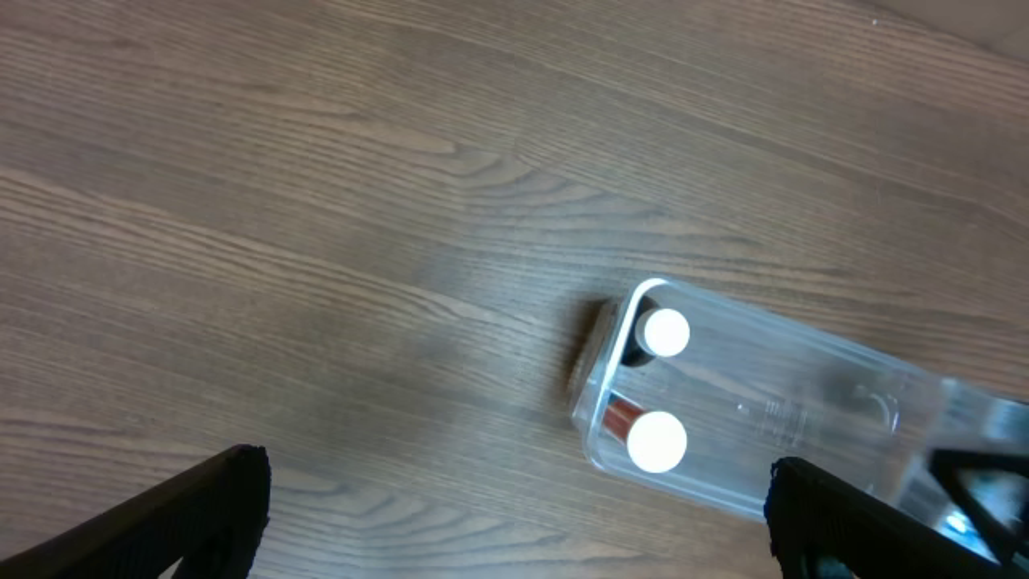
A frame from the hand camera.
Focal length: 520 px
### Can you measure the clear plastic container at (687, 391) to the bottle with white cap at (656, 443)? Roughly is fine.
~16 cm

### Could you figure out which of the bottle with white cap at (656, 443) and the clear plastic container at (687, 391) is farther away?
The clear plastic container

